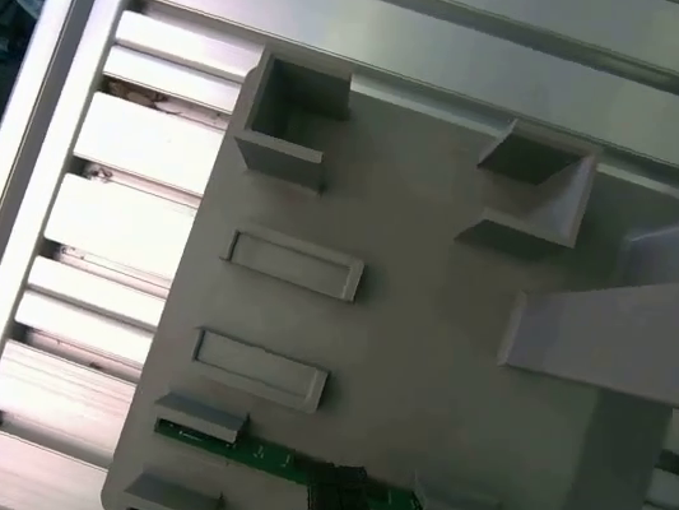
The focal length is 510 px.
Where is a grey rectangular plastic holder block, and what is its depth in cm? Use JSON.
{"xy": [307, 265], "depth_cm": 20.6}
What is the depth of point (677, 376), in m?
0.112
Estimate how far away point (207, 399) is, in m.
0.213
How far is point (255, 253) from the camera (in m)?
0.207
